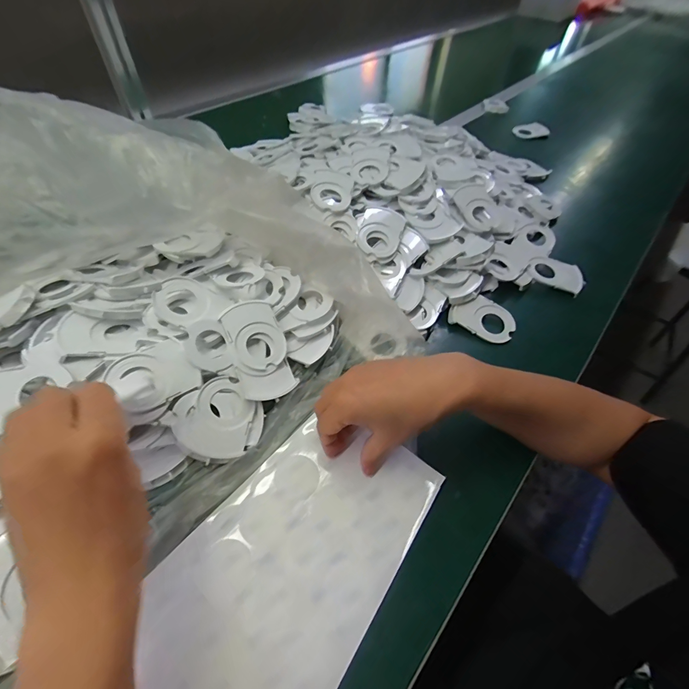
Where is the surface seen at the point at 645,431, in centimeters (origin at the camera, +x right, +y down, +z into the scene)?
(25.7, 7.4, 29.8)

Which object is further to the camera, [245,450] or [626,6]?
[626,6]

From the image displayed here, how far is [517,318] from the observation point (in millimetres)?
465

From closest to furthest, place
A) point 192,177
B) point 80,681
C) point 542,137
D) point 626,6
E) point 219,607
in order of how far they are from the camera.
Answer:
point 80,681, point 219,607, point 192,177, point 542,137, point 626,6

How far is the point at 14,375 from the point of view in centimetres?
29.2

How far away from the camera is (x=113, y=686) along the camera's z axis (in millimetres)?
177

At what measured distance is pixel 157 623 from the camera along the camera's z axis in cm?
25.3

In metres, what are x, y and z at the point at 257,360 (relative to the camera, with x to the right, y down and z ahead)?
(-0.090, 0.016, 0.358)

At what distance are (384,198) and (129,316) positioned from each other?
0.352m

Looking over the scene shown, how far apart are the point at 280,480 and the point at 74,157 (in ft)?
1.143

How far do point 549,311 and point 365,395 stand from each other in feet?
1.123

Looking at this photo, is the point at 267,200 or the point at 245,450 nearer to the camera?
the point at 245,450

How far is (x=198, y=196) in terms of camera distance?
0.343 m

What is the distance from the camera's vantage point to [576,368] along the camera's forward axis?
45.9cm

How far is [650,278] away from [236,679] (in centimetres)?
145.2

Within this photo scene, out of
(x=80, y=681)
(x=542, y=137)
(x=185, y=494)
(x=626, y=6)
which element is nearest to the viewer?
(x=80, y=681)

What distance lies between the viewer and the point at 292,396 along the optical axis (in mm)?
358

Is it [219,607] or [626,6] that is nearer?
[219,607]

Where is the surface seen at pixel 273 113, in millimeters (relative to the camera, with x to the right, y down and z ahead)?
(-153, -502, 758)

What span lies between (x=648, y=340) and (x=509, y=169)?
124.9cm

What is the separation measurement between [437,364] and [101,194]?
34.9cm

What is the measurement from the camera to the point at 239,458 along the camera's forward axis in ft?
1.047

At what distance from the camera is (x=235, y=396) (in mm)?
345
